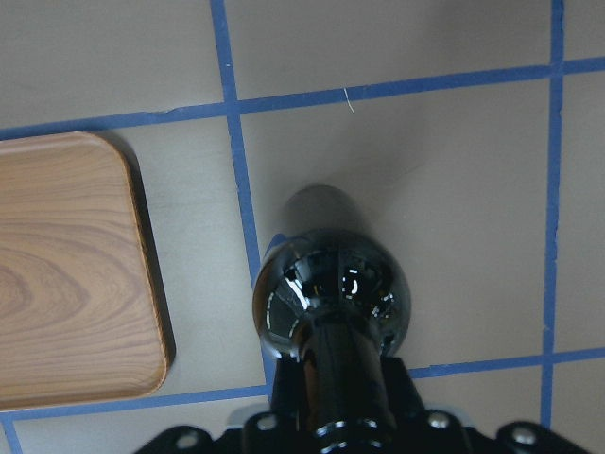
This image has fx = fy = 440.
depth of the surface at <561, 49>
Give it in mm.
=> 320 millimeters
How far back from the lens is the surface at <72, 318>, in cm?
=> 36.3 centimeters
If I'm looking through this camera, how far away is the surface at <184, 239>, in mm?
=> 350 millimeters
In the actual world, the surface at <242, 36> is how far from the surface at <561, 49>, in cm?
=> 23.4 centimeters
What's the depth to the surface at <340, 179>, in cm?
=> 34.0 centimeters
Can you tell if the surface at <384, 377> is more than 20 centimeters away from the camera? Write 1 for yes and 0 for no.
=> 0
